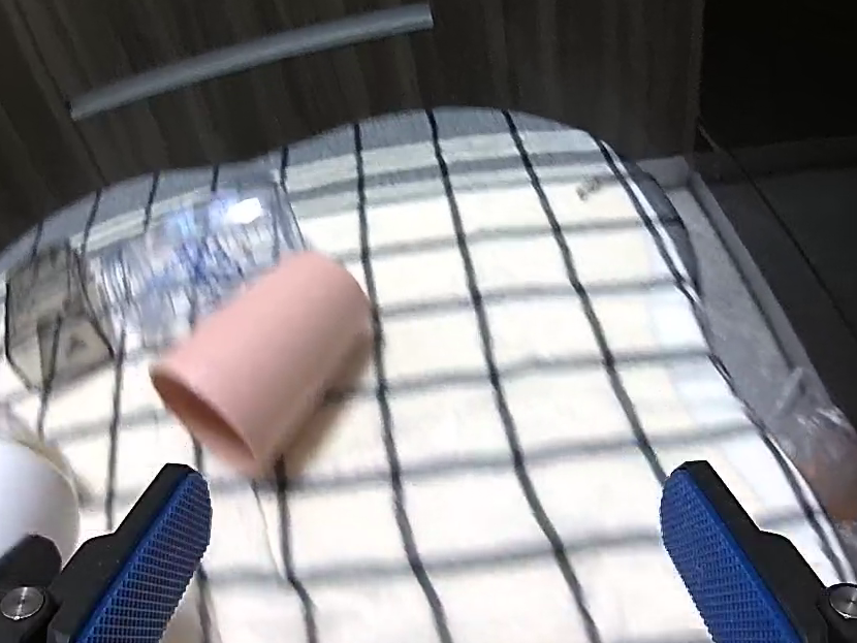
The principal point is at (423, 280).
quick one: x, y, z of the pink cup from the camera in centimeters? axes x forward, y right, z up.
28.0, -8.1, -3.2
